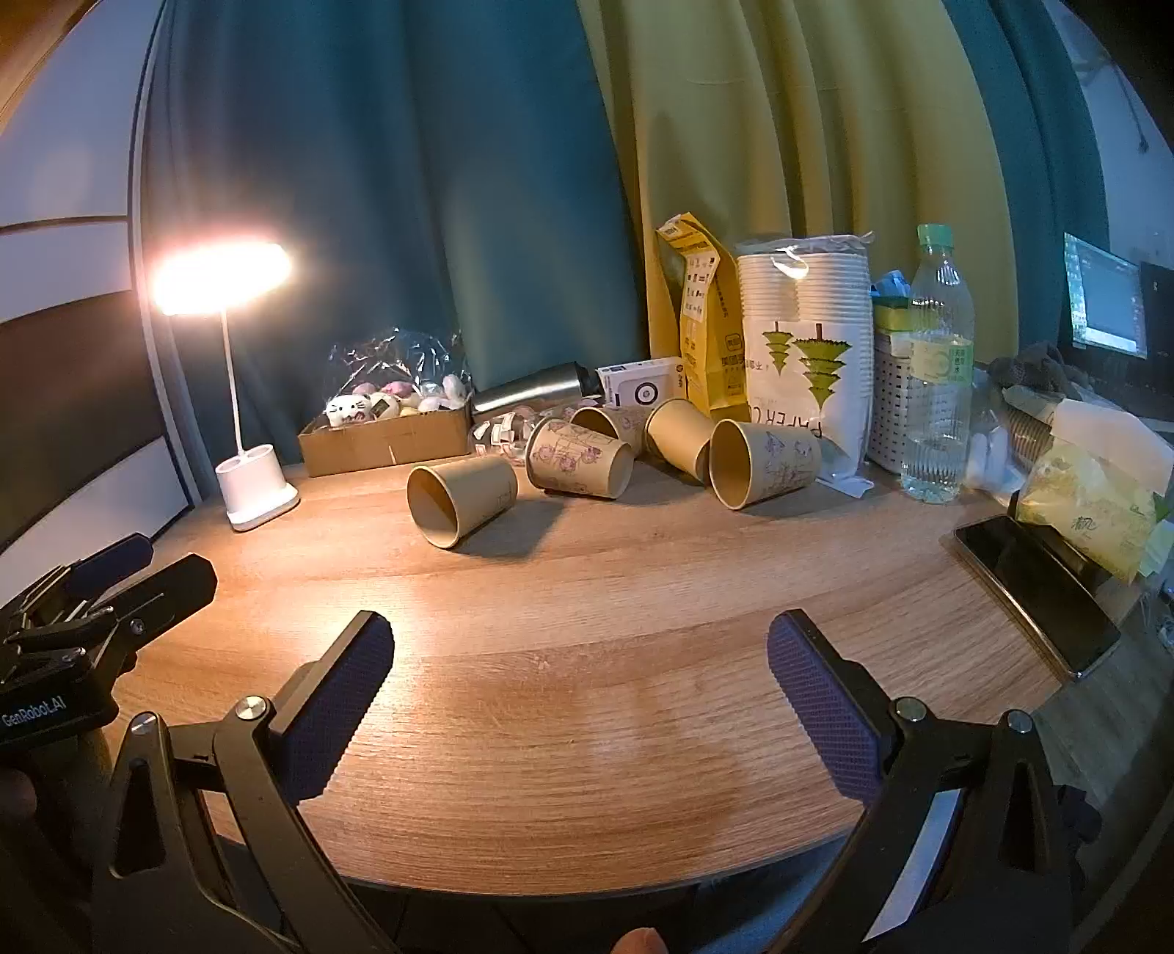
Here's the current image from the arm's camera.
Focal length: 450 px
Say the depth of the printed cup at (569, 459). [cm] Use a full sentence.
Looking through the camera, the printed cup at (569, 459) is about 40.8 centimeters away.

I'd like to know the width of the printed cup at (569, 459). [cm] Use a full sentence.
To fit around the printed cup at (569, 459), the fingers should spread 6.1 centimeters.

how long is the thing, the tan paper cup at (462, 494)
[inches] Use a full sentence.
Along its longest axis, the tan paper cup at (462, 494) measures 3.9 inches.

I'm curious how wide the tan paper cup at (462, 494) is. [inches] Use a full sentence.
Measured across, the tan paper cup at (462, 494) comes to 2.4 inches.

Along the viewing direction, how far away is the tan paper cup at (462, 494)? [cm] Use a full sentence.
From the viewpoint of this photo, the tan paper cup at (462, 494) is 36.1 centimeters away.

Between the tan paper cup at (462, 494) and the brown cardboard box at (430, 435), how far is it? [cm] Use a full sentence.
distance from the brown cardboard box at (430, 435) to the tan paper cup at (462, 494) is roughly 24.6 centimeters

